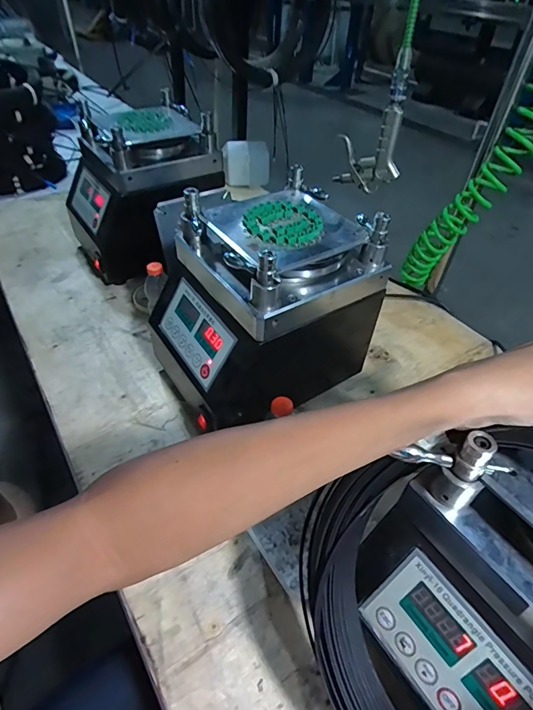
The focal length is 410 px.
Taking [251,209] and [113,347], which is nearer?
[251,209]

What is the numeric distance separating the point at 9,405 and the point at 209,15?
150.5 cm

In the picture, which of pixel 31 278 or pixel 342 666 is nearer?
pixel 342 666

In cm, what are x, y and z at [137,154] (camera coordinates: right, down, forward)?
(-23.4, -36.5, 75.0)

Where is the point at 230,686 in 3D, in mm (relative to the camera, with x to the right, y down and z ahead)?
(-36, 335, 418)

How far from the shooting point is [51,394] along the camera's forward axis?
67.8 centimetres

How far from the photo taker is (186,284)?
0.594 meters

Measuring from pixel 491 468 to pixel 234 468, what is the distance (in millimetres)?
184

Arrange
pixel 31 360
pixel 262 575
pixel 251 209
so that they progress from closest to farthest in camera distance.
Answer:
pixel 262 575 < pixel 251 209 < pixel 31 360

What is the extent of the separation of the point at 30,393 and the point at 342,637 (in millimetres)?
1722

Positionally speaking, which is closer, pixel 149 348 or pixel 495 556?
pixel 495 556

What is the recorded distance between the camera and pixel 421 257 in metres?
0.838

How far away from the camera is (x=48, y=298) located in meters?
0.864

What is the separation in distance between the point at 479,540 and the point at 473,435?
8.0cm

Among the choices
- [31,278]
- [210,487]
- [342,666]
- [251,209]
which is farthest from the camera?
[31,278]

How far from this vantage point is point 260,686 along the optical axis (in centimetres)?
41.8

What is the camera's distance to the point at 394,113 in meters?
0.556

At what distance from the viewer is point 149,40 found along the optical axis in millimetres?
1636

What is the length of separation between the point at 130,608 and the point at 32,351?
478 mm

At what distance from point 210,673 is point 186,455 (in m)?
0.305

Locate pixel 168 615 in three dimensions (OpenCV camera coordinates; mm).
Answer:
(-109, 290, 460)

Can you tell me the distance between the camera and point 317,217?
54.0 centimetres

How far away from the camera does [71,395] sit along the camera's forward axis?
2.209ft
